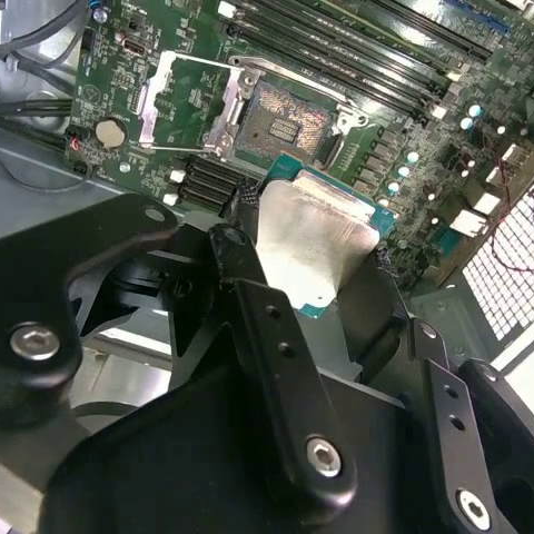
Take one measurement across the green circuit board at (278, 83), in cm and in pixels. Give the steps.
Physical size ≈ 28.0 cm
Endpoints: (101, 23), (494, 158)
Size in pixels = √((494 − 101)² + (158 − 23)²) = 416 px
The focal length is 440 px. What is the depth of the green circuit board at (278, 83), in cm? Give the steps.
Distance = focal length × physical size ÷ size in pixels = 440 × 28.0 ÷ 416 = 29.6 cm
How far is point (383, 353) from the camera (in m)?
0.116
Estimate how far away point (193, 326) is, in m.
0.105
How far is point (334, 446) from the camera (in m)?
0.063
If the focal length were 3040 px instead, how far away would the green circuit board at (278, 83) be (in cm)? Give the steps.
Distance = focal length × physical size ÷ size in pixels = 3040 × 28.0 ÷ 416 = 204.6 cm
